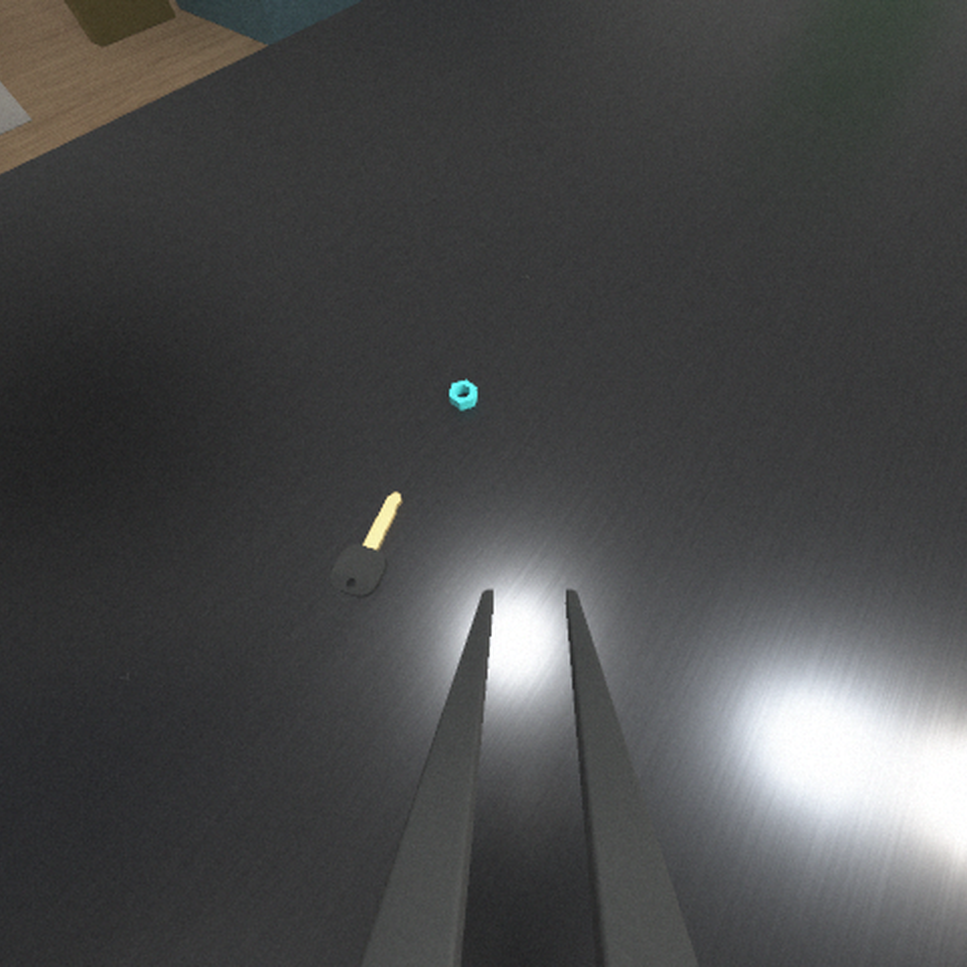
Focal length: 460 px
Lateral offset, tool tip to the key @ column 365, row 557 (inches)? That's 3 inches to the left.
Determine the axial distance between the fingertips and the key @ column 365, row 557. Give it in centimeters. About 4 centimeters, forward only.
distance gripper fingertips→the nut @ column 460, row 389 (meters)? roughly 0.13 meters
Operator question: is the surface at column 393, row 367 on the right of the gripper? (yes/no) No.
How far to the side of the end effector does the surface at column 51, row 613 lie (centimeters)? About 20 centimeters to the left, I think.
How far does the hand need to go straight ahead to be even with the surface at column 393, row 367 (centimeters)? 13 centimeters ahead.
